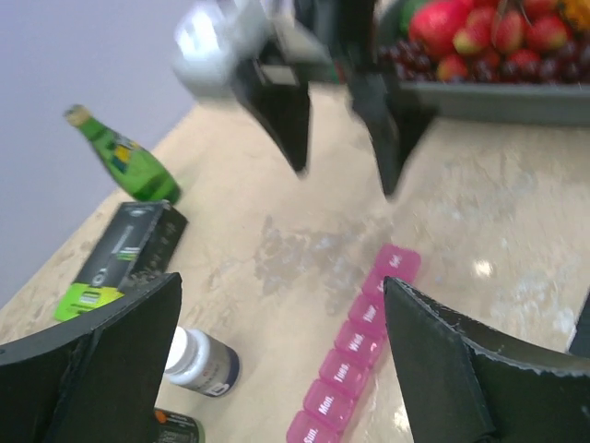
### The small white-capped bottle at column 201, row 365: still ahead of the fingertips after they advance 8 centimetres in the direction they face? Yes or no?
no

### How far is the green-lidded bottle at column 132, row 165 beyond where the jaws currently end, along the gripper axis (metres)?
Approximately 0.316 metres.

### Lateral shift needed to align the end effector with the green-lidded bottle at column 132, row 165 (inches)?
8.9 inches to the left, approximately.

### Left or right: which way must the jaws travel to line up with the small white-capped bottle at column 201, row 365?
For the small white-capped bottle at column 201, row 365, it's left.

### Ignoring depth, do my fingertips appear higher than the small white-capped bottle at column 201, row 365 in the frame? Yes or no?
Yes.

